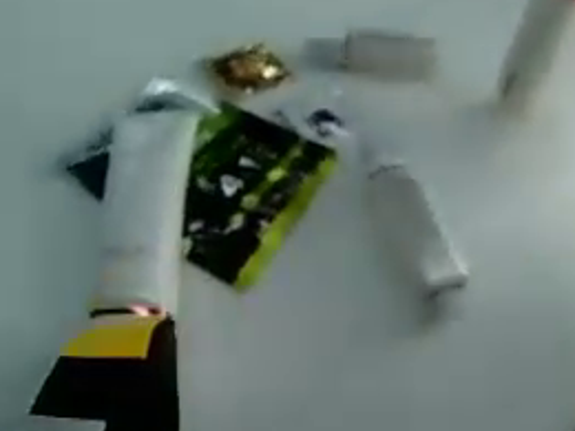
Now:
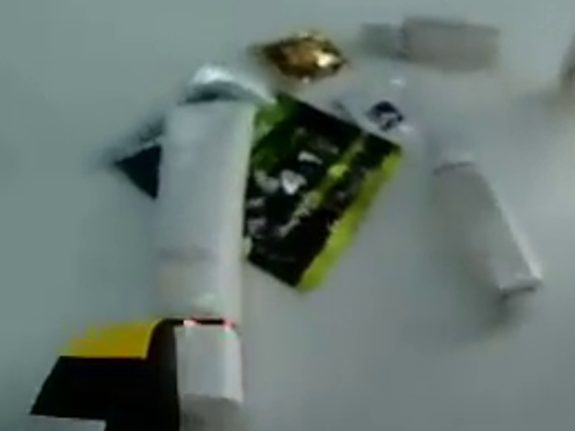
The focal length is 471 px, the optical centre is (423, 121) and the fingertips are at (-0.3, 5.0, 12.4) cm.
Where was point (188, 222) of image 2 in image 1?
[132, 224]
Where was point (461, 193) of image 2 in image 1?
[394, 195]
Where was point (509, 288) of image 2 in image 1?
[438, 285]
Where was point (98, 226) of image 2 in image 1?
[48, 230]
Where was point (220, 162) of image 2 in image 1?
[163, 168]
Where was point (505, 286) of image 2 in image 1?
[433, 282]
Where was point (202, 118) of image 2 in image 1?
[149, 126]
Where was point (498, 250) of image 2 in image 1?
[428, 249]
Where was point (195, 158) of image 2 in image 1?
[141, 164]
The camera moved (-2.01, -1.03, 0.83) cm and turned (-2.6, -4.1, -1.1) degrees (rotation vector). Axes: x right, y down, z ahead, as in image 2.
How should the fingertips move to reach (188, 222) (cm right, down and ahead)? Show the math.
Same point in image 1: (132, 224)
Lens distortion: too large to triangulate
Depth ≈ 20.0 cm
Right of the camera ≈ -11.2 cm
Down from the camera ≈ 4.8 cm
Offset = (right, down, depth) − fingertips = (-11.2, 4.8, 20.0) − (-0.3, 5.0, 12.4) = (-10.9, -0.2, 7.6) cm
Between the fingers? no
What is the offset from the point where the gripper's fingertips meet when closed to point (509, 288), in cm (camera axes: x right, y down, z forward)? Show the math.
Same point in image 1: (438, 285)
Lens distortion: too large to triangulate
Depth ≈ 21.6 cm
Right of the camera ≈ 4.2 cm
Down from the camera ≈ 8.1 cm
Offset = (right, down, depth) − fingertips = (4.2, 8.1, 21.6) − (-0.3, 5.0, 12.4) = (4.5, 3.1, 9.2) cm
Between the fingers? no
